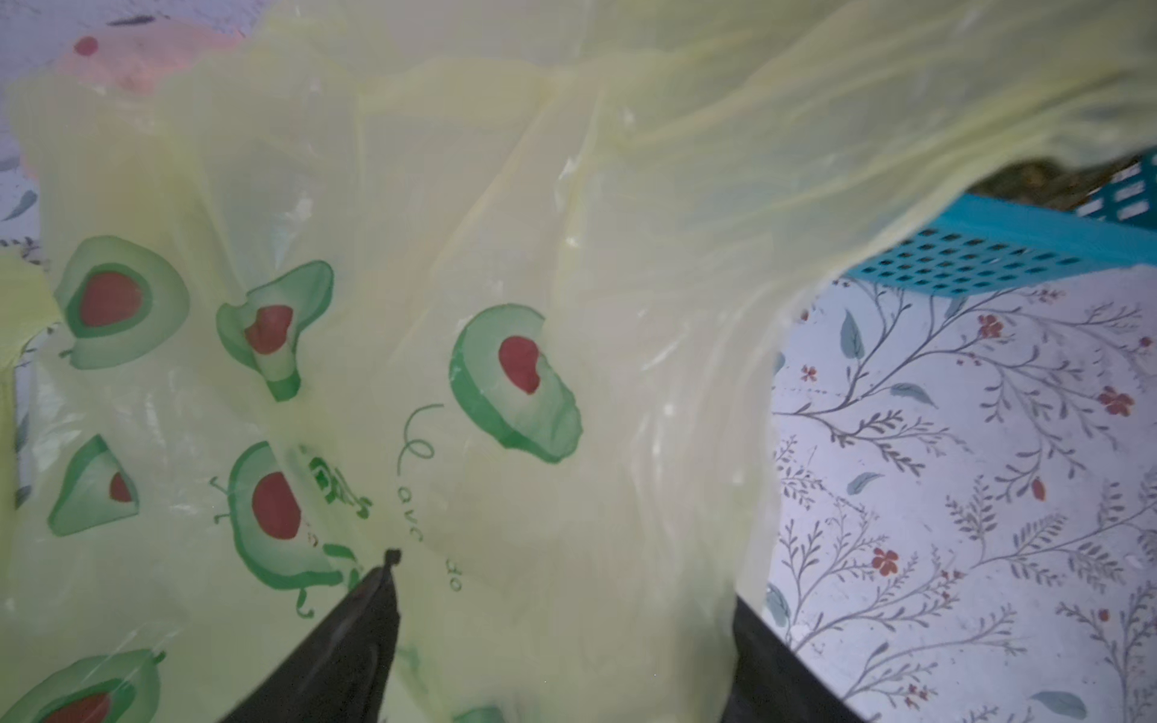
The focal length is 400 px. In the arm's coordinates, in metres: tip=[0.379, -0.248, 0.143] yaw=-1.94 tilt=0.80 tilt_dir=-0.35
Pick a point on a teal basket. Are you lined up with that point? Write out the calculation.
Teal basket: pixel (986, 264)
Going straight down, the gripper lands at: (557, 539)
Offset right in the image ≈ 0.221 m
Offset up in the image ≈ 0.124 m
Image right, in the arm's axes = (cos(yaw), sin(yaw)) = (cos(-1.94), sin(-1.94)) = (-0.361, -0.933)
Image up, in the arm's axes = (-sin(yaw), cos(yaw)) = (0.933, -0.361)
Move = offset right × image right + offset up × image up = 0.221 × (-0.361, -0.933) + 0.124 × (0.933, -0.361) = (0.036, -0.251) m
Goal = tip + move = (0.379, -0.248) + (0.036, -0.251) = (0.415, -0.499) m
Length of the move = √(0.036² + (-0.251)²) = 0.254 m
Lined up (within 0.02 m)? 0.254 ≥ 0.02, so no
